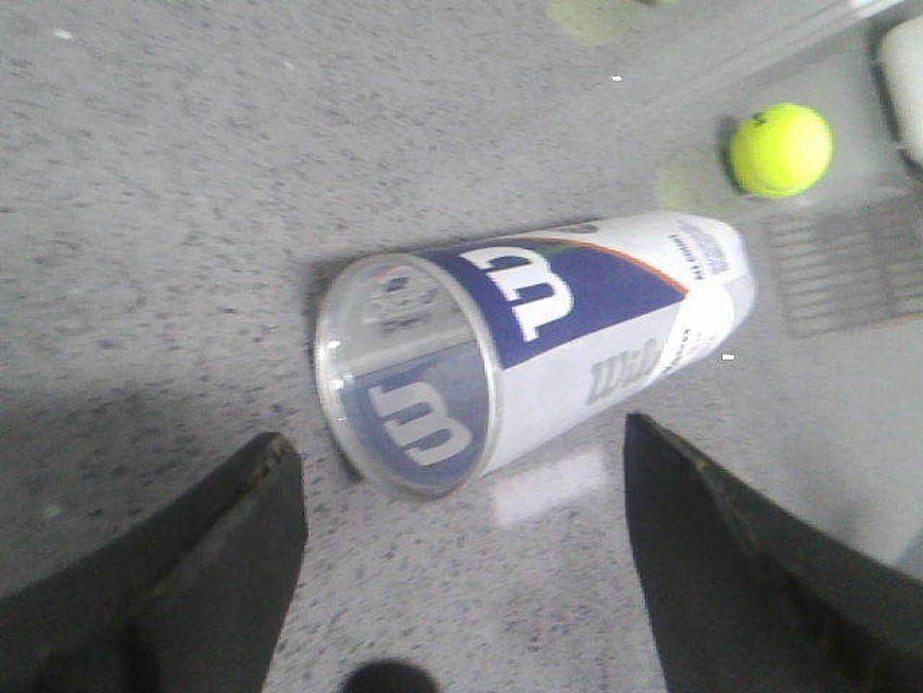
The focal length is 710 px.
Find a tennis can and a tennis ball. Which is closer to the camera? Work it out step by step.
Tennis can: pixel (600, 316), depth: about 22.2 cm
Tennis ball: pixel (783, 145), depth: about 48.7 cm
Comparison: 22.2 < 48.7
Answer: tennis can
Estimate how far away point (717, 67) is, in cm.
54.3
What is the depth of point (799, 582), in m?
0.071
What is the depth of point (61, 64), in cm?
19.8
